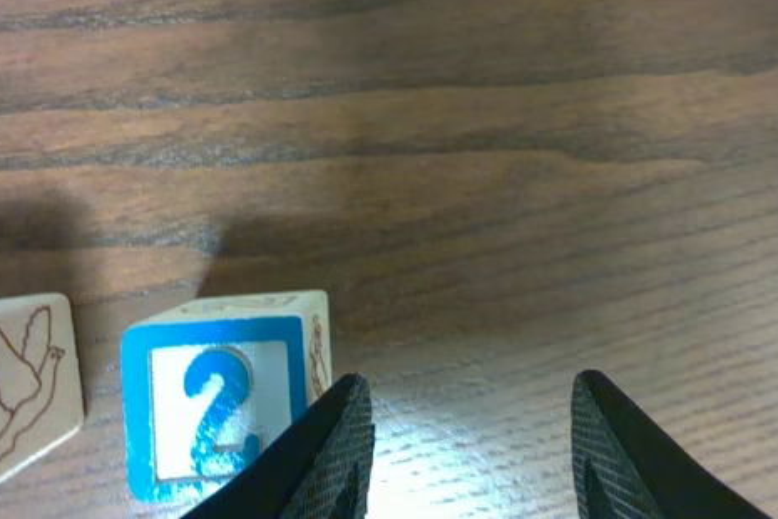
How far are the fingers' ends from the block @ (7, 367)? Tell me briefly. 8.1 centimetres in a straight line.
